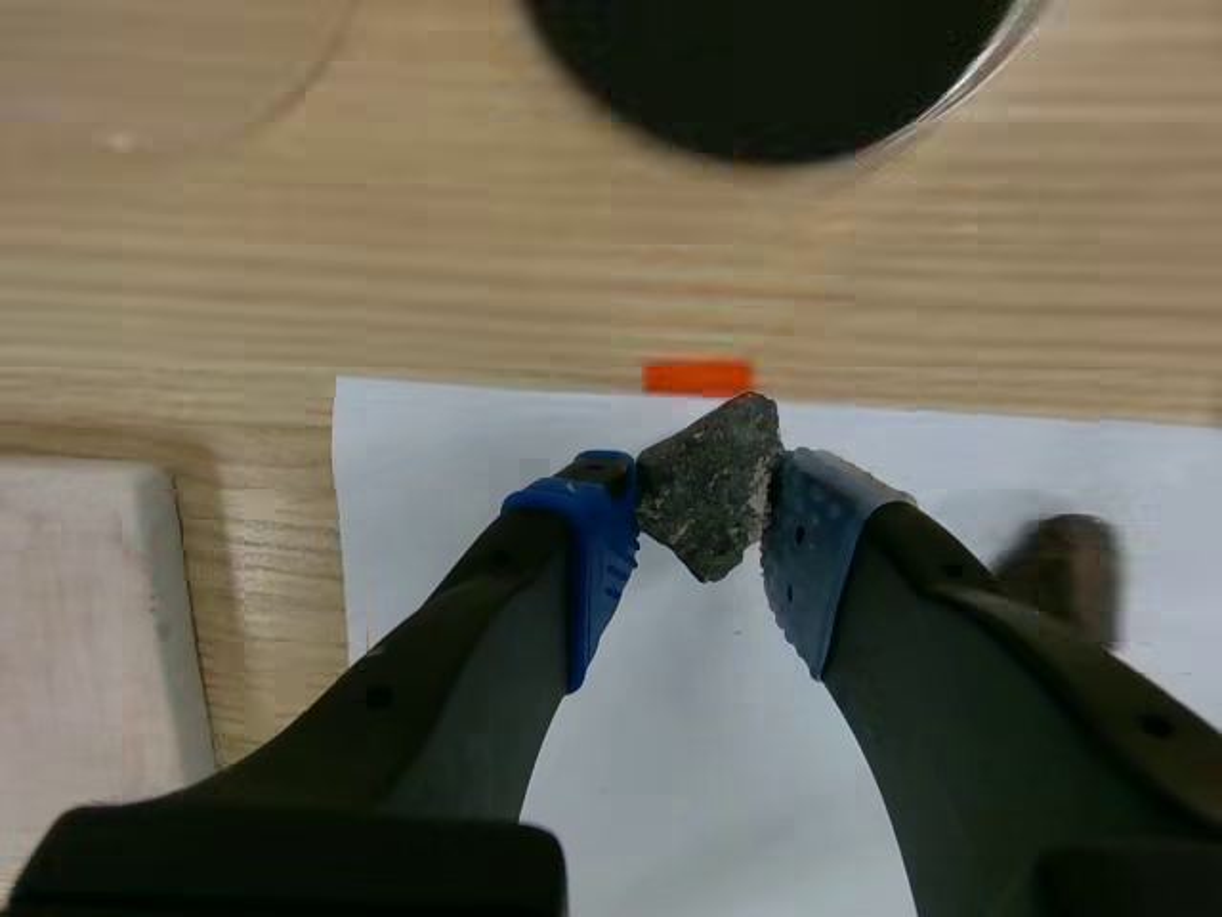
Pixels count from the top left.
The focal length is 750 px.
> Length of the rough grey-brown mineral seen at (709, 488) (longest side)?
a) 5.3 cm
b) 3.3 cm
b) 3.3 cm
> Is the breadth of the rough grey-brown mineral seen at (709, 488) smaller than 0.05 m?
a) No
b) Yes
b) Yes
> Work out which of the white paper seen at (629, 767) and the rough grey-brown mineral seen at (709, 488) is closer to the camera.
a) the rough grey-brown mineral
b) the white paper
a) the rough grey-brown mineral
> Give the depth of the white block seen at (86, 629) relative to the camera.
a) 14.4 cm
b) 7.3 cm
a) 14.4 cm
